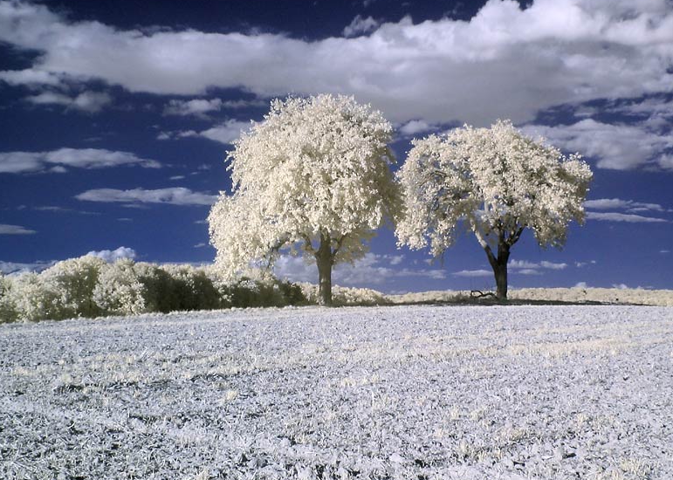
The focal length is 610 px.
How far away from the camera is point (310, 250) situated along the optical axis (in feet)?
74.3

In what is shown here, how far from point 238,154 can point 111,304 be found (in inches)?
276

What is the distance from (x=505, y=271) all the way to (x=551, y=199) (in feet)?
14.0

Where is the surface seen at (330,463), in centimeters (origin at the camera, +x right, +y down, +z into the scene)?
(-5, 172, 469)

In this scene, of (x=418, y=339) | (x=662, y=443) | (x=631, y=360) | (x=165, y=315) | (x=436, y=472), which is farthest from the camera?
(x=165, y=315)

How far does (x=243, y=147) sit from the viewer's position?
2250 cm

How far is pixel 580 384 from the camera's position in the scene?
25.2 feet

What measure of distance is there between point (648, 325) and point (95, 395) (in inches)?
518

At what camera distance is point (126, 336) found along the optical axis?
40.1ft

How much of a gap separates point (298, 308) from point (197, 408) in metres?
14.2

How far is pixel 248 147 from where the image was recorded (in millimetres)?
22443

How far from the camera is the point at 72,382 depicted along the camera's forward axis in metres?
7.36

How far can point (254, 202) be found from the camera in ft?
71.0

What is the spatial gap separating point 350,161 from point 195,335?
9435 mm

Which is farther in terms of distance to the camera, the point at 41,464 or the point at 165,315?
the point at 165,315

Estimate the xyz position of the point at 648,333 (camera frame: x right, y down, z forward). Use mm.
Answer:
(6640, 1995, 13216)

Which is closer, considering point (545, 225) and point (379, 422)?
point (379, 422)

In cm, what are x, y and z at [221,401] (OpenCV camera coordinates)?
(-124, 173, 656)

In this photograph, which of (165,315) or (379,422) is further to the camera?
(165,315)

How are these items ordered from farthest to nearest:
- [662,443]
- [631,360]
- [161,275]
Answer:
[161,275] → [631,360] → [662,443]

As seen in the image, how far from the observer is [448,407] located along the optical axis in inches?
249

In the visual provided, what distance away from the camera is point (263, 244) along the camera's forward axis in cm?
2156

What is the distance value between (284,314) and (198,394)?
10.5m
